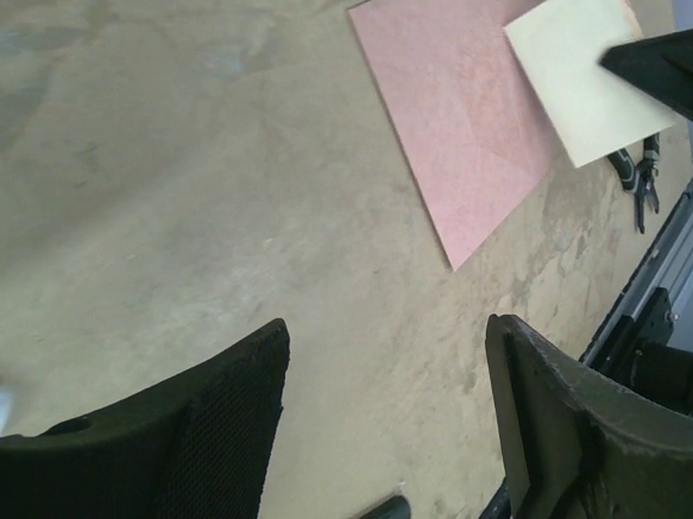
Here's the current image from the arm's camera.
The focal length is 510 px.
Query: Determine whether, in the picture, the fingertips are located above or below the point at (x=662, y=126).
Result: The fingertips appear below the point at (x=662, y=126) in the picture.
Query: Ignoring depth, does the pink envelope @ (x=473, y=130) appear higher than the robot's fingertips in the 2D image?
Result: Yes.
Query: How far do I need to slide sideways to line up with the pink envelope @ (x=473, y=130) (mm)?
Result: It comes to 41 millimeters right.
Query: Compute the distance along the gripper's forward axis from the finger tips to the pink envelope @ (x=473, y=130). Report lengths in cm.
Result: Around 19.3 centimeters forward.
